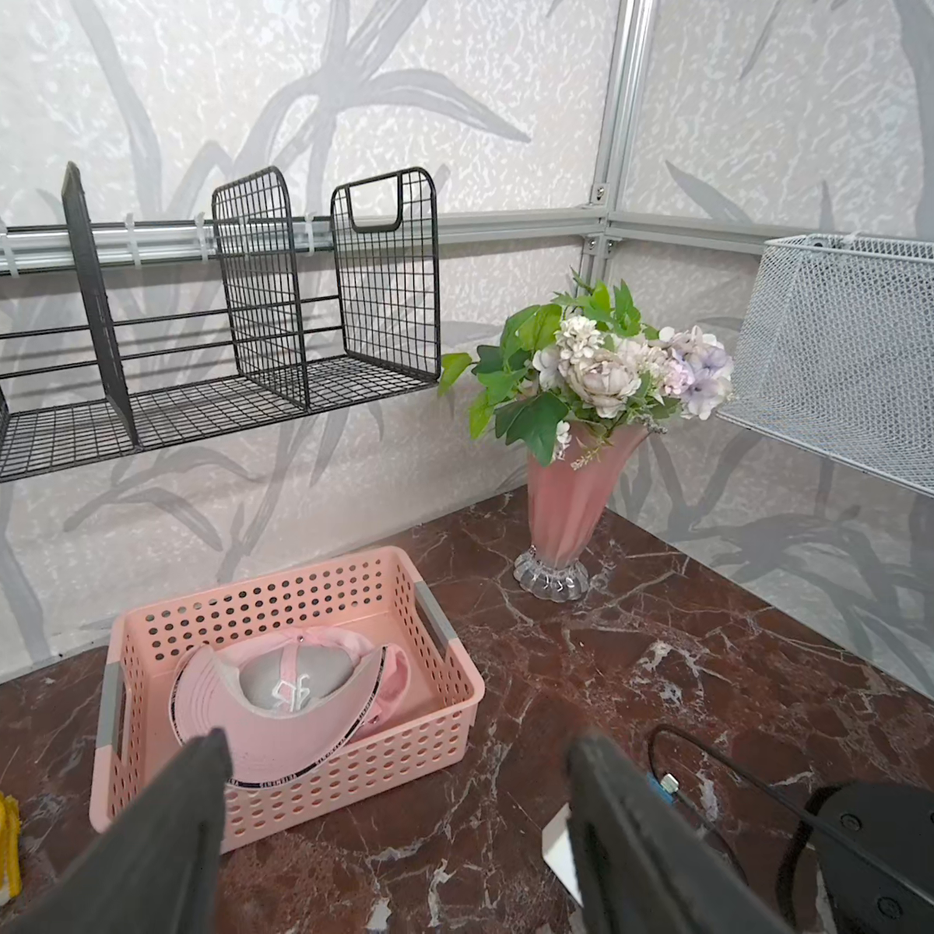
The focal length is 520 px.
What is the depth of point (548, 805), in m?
0.437
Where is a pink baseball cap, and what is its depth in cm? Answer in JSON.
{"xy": [307, 689], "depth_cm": 47.4}
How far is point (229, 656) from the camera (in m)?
0.537
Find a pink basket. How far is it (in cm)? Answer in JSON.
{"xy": [363, 591], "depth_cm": 60.2}
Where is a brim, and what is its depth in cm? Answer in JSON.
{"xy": [281, 744], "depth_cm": 39.6}
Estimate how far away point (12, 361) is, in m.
0.443
